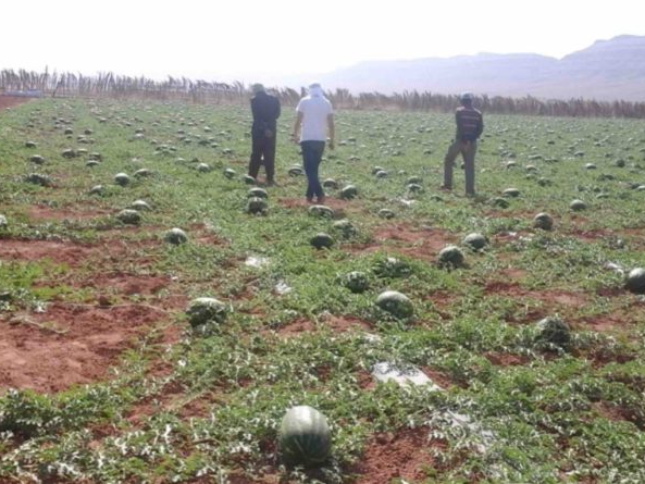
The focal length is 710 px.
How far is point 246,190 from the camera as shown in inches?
549

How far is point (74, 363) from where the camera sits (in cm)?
557

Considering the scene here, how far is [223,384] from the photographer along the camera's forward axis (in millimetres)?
5346

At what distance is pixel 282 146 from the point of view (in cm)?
2388

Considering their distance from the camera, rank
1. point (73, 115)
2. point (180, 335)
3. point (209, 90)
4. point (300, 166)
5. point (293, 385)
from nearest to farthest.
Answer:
point (293, 385)
point (180, 335)
point (300, 166)
point (73, 115)
point (209, 90)

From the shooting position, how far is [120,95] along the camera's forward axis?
60880 millimetres

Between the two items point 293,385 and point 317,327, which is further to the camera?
point 317,327

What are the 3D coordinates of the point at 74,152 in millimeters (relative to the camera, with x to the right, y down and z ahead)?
(-6289, -2262, 17894)

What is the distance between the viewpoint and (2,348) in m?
5.69

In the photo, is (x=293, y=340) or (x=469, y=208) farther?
(x=469, y=208)

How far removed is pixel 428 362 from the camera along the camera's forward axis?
19.1 feet

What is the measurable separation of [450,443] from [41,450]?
99.7 inches

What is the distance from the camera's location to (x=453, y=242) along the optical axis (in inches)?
410

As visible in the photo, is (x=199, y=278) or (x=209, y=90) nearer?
(x=199, y=278)

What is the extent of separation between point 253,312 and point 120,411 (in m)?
2.27

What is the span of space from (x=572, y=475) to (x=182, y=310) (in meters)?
3.98

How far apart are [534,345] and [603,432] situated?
5.08ft

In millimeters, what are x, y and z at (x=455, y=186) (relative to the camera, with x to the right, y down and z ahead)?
(3121, -1305, 16663)

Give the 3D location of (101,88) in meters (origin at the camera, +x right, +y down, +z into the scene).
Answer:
(-19.45, -13.51, 62.18)

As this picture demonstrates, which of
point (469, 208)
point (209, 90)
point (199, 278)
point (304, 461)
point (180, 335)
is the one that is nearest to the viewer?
point (304, 461)

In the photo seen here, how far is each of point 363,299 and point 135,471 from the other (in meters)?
3.59

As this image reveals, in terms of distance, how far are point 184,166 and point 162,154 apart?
2547 millimetres

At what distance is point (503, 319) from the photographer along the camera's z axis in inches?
278
